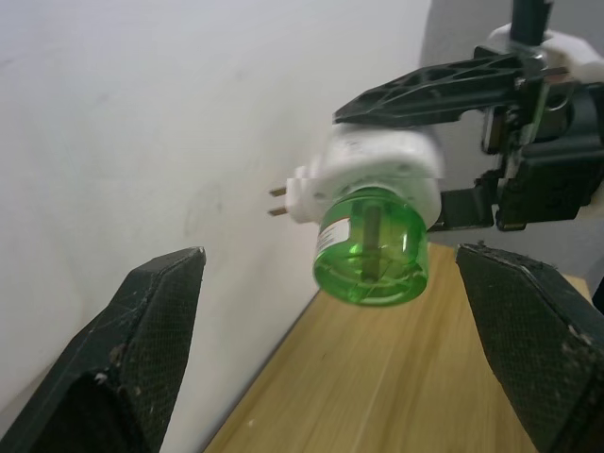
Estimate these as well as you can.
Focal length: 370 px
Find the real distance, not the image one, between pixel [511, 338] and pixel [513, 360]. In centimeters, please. That's roughly 0.4 centimeters.
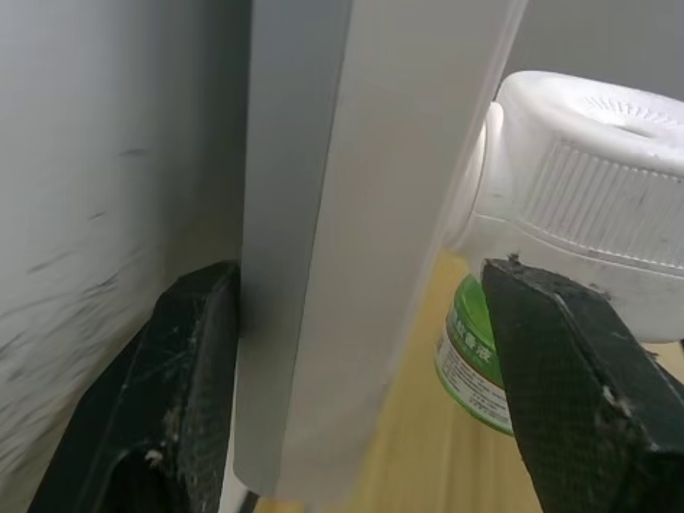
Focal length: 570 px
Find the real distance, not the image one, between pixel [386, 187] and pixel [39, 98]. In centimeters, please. That's roughly 4.4 centimeters.
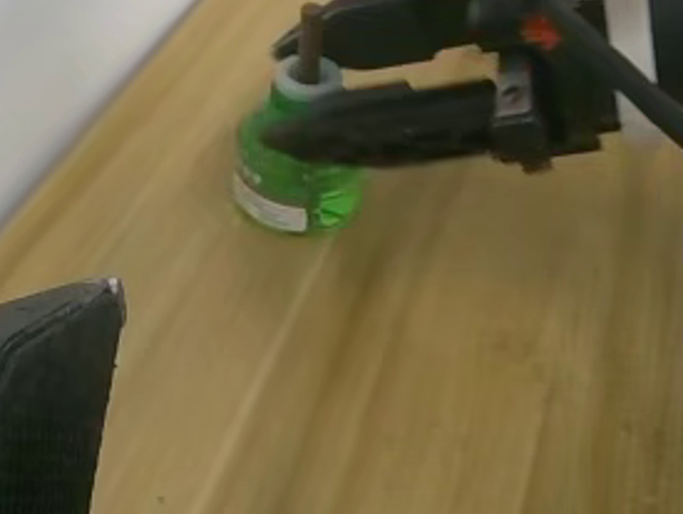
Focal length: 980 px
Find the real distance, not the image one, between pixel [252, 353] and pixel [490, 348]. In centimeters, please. That's roughly 7.2 centimeters.
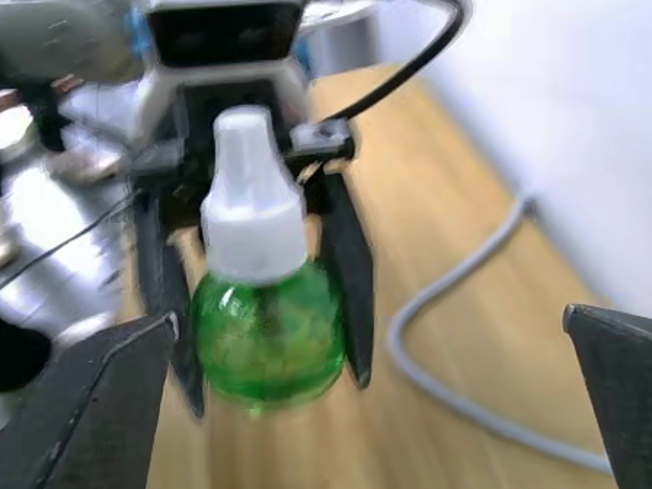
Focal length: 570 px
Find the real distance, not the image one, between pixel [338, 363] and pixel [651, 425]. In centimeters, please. That's roughly 9.5 centimeters.
